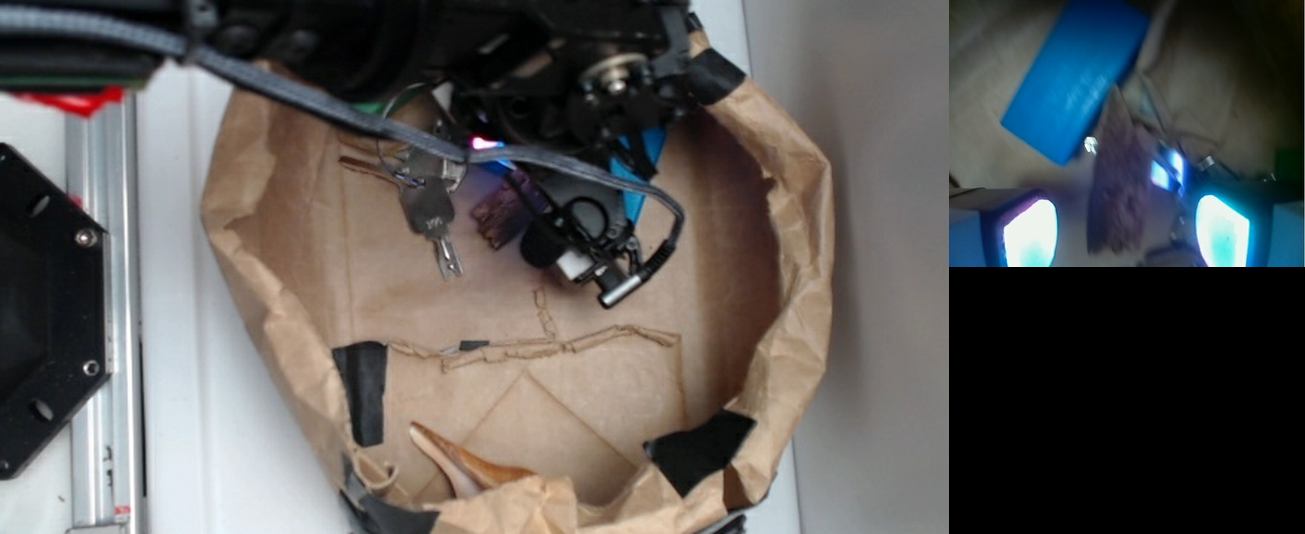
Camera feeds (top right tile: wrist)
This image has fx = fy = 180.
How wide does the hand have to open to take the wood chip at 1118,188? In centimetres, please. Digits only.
2.5
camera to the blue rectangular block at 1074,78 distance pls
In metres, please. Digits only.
0.073
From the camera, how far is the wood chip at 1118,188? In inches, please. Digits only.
3.2
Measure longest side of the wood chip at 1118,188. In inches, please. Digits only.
2.5
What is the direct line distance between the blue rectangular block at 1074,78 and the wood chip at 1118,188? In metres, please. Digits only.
0.051
